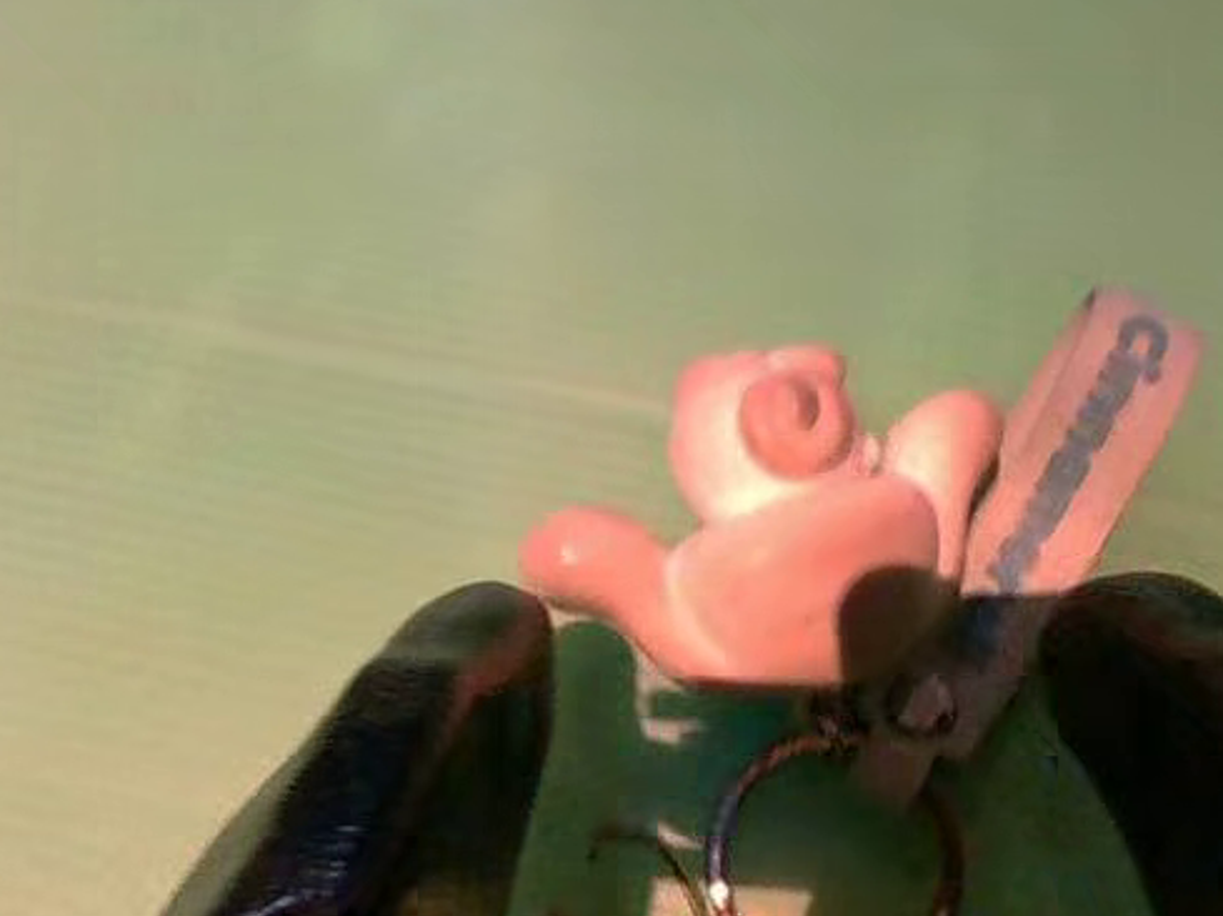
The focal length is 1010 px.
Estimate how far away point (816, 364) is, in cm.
9.9
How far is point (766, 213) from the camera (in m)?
0.139
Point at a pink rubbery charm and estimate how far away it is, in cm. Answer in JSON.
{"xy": [766, 529], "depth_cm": 9.4}
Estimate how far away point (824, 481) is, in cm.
9.7
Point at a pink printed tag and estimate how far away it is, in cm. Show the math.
Location: (1079, 436)
Opposite edges: (879, 794), (1154, 309)
Span in pixels = √((1154 - 879)² + (794 - 309)²) = 558 px
Real span ≈ 6.0 cm
Distance = focal length · real span / span in pixels = 1010 · 6.0 / 558 = 10.9 cm
